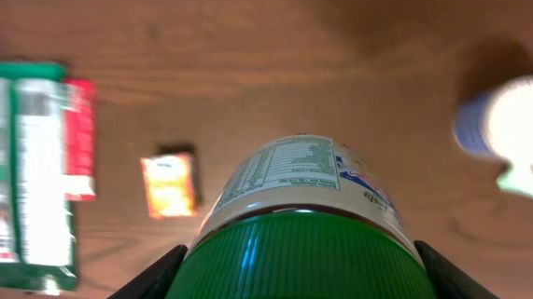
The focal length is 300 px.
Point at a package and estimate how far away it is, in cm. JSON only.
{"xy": [166, 169], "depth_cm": 35.8}
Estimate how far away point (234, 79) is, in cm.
37.5
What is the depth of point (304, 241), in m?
0.06
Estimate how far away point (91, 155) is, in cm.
39.0
